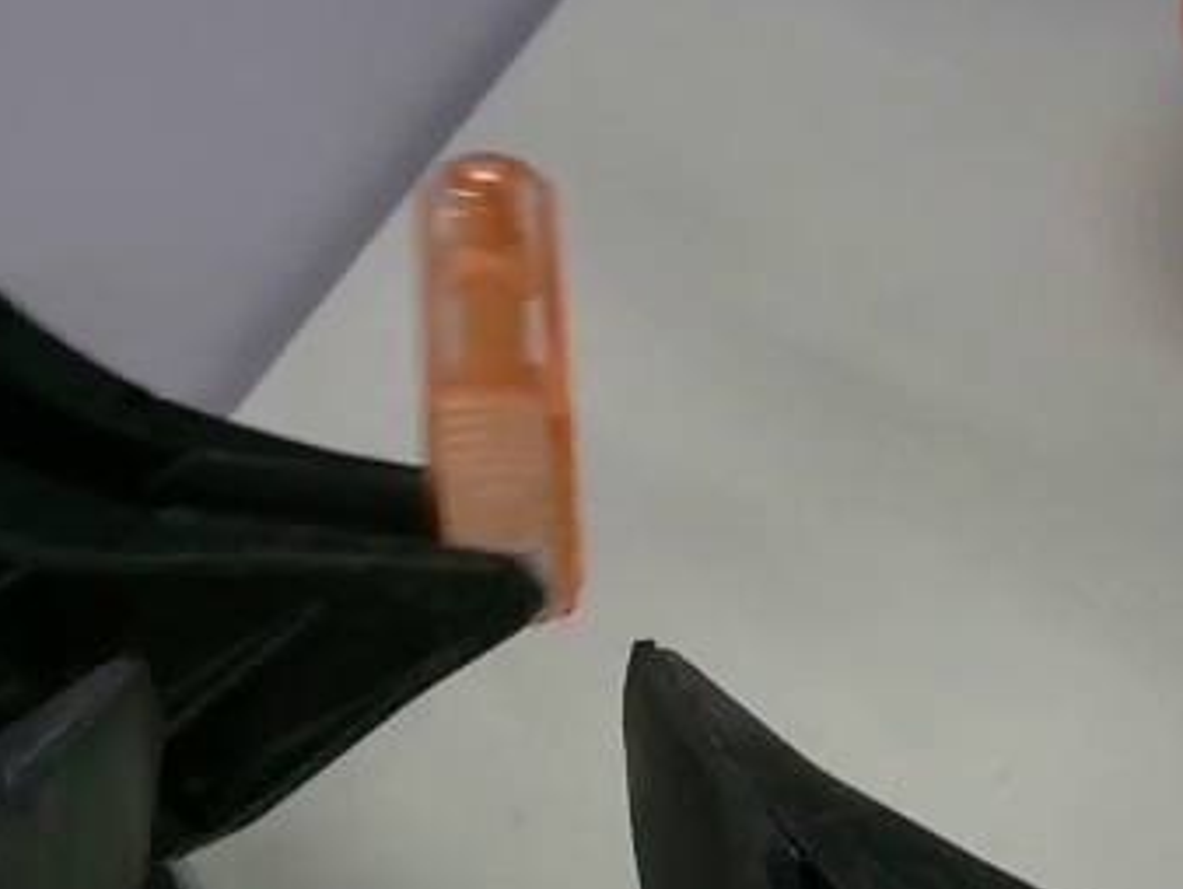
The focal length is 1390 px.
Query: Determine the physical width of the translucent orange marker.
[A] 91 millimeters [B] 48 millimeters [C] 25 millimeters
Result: [C] 25 millimeters
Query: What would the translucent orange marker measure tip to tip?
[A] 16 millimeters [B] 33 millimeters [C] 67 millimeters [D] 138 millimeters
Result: [C] 67 millimeters
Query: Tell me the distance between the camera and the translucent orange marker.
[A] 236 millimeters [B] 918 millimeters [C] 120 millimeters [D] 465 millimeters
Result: [A] 236 millimeters
